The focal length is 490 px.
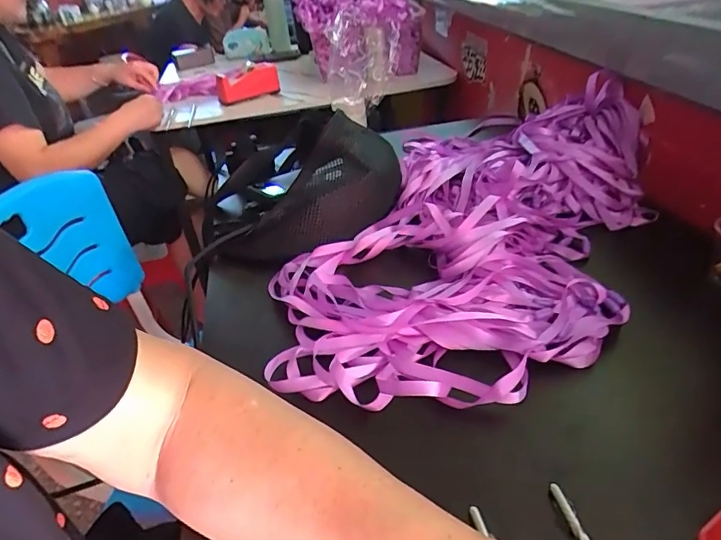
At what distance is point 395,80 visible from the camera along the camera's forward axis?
4.548 feet

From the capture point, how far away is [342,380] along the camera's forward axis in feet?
1.183

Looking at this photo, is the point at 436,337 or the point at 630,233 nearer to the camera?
the point at 436,337

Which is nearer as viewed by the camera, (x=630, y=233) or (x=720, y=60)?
(x=630, y=233)

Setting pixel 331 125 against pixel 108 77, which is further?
pixel 108 77

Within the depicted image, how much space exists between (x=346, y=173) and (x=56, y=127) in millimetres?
874

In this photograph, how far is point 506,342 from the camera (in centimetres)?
38.0

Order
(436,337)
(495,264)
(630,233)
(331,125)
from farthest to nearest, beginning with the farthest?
(331,125)
(630,233)
(495,264)
(436,337)

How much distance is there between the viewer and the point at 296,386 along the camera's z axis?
36.6 cm

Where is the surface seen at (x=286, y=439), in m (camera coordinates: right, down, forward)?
(-0.039, 0.089, 0.260)

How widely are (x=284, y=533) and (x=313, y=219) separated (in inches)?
13.62

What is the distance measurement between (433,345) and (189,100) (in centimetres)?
122.3

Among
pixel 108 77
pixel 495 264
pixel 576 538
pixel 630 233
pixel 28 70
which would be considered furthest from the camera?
pixel 108 77

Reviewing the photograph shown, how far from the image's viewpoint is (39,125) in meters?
1.029

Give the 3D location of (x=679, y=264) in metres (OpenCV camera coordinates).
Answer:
(0.302, -0.006, 0.467)

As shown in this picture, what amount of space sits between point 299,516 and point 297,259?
0.304 meters

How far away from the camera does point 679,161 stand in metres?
0.550

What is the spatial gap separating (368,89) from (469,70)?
63.6cm

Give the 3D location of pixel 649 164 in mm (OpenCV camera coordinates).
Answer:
(360, -132, 613)

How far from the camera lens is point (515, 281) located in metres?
0.433

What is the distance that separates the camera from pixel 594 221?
1.770ft

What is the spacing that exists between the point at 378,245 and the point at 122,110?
94.6 cm

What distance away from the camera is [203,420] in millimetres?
268
